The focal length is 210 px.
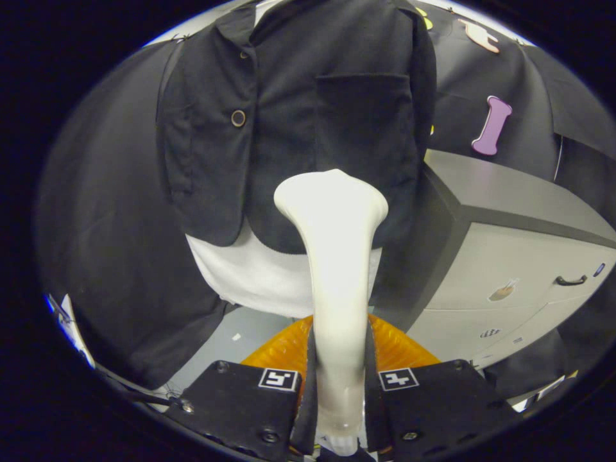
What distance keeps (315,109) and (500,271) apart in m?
0.276

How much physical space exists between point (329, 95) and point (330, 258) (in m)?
0.187

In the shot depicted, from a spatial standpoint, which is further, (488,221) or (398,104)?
(398,104)

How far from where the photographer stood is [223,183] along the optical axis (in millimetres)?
227

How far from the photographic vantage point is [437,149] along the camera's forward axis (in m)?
0.571

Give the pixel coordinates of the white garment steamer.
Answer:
(334, 257)

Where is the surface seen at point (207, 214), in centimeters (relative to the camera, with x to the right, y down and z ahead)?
(-13.0, -2.5, 24.8)

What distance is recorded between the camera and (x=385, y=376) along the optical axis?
56 mm

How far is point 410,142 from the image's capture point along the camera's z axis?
199 mm

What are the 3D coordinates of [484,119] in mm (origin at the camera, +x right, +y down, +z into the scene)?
(584, -473, 429)

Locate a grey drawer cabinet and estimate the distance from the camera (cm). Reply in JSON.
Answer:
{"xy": [518, 257], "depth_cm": 12.9}

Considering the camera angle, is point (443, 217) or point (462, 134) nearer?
point (443, 217)

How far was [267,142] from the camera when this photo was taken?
0.214 meters

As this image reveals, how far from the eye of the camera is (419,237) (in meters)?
0.230

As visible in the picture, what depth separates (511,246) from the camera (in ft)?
0.421

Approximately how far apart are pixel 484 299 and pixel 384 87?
30.4 centimetres

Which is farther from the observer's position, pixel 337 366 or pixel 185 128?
pixel 185 128

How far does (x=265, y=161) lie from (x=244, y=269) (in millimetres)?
171

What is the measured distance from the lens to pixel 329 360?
91 mm
